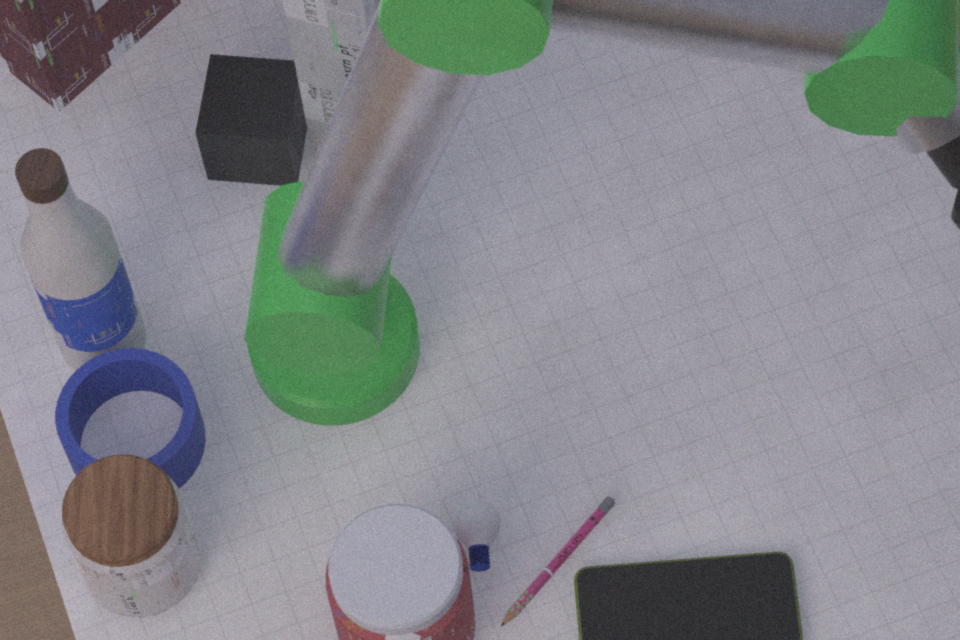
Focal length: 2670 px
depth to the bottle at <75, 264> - 5.6 ft
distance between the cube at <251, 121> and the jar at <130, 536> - 1.1 ft
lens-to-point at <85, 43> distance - 6.2 ft
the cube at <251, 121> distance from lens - 6.0 ft
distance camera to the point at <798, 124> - 6.2 ft
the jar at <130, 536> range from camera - 5.5 ft
